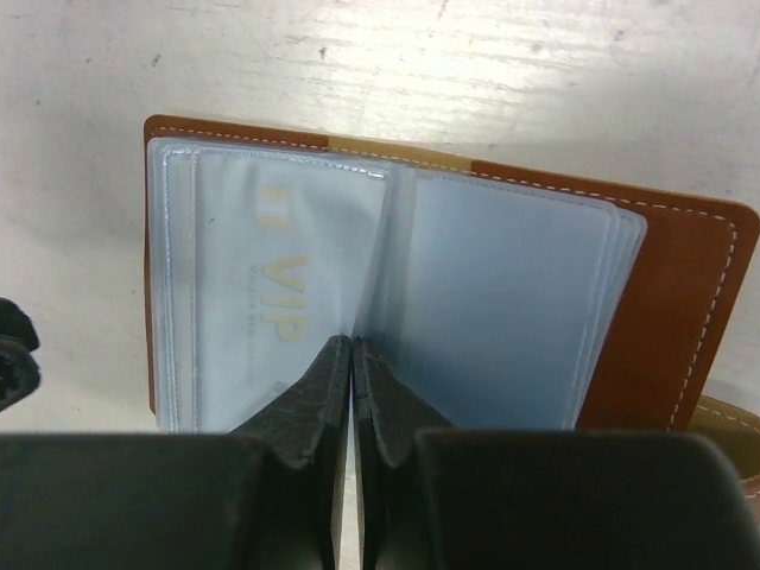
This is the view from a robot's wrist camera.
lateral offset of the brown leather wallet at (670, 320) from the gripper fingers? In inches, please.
3.2 to the right
